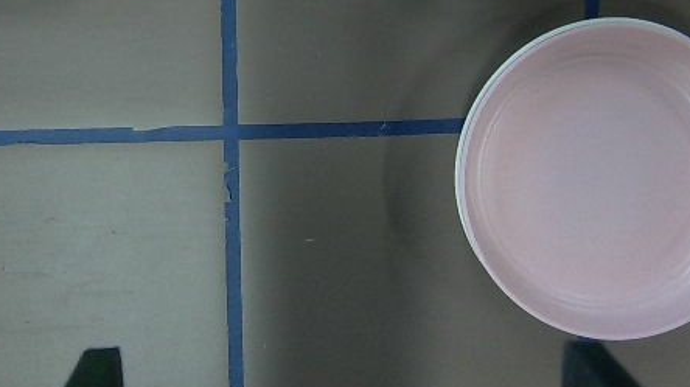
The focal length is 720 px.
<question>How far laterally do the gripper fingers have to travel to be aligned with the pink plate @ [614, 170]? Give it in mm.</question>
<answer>right: 209</answer>
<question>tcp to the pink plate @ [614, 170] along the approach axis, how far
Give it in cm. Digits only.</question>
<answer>32.6</answer>
